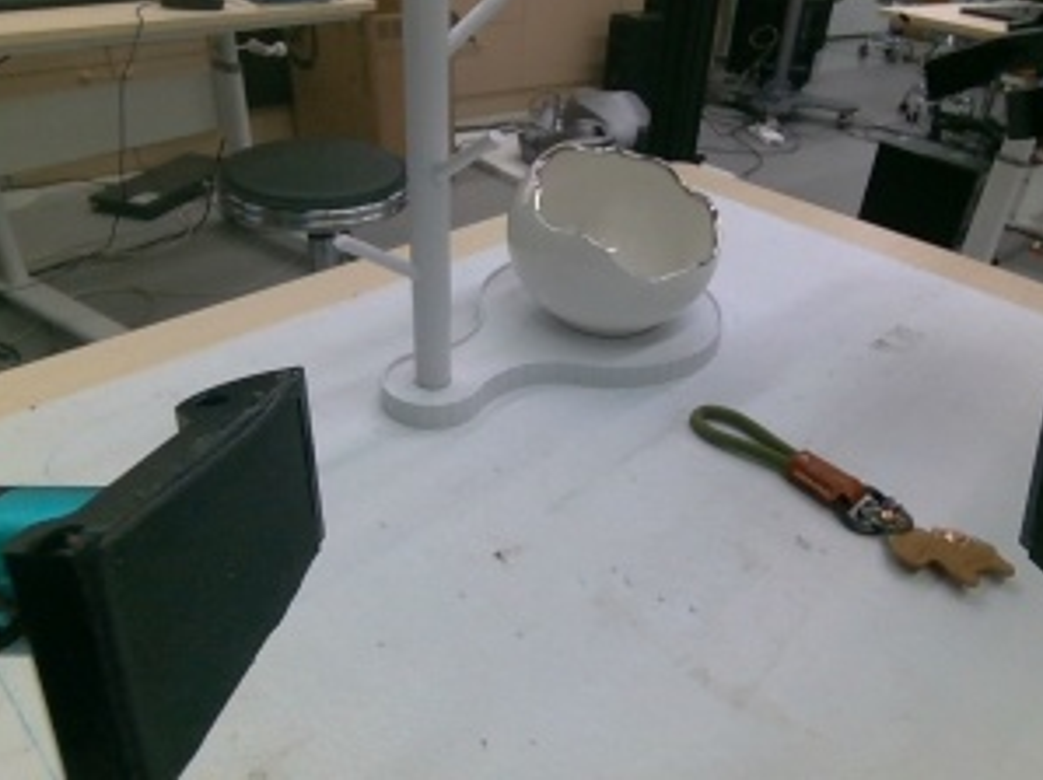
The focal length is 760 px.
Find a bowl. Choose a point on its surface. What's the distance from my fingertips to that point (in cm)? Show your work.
Where the fingertips would meet: at (660, 410), depth ≈ 11.4 cm
Bowl: at (652, 236), depth ≈ 52.5 cm
Ahead = object depth − fingertip depth = 52.5 − 11.4 = 41.1 cm
Right of the fingertips ≈ 3.0 cm
Down from the fingertips ≈ -9.3 cm
Total distance = √(ahead² + right² + down²) = √(41.1² + 3.0² + (-9.3)²) = 42.2 cm
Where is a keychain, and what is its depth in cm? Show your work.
Position in the image: (946, 550)
Edges: (691, 421), (986, 575)
Apparent size = √((986 − 691)² + (575 − 421)²) = 333 px
True size ≈ 16.6 cm
Depth = focal length × true size ÷ apparent size = 760 × 16.6 ÷ 333 = 37.9 cm
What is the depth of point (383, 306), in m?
0.527
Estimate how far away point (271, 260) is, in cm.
191.6
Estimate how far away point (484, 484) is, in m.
0.385
